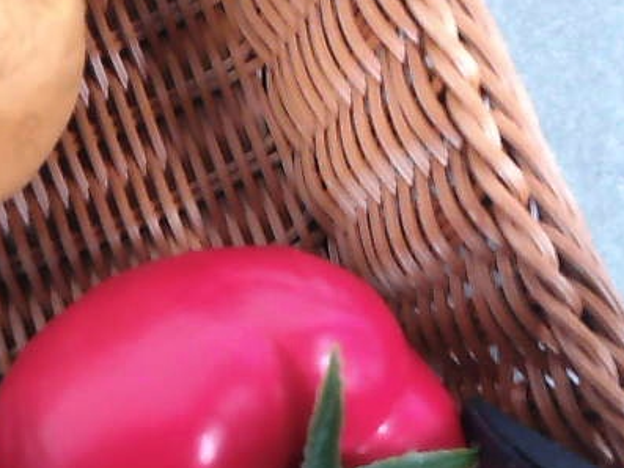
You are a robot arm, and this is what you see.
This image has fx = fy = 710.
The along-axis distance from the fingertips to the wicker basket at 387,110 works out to 3.8 cm.
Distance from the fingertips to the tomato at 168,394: 2.4 cm.
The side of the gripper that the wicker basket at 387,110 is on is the right.
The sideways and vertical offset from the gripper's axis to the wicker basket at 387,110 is 3.1 cm to the right and 4.8 cm up.
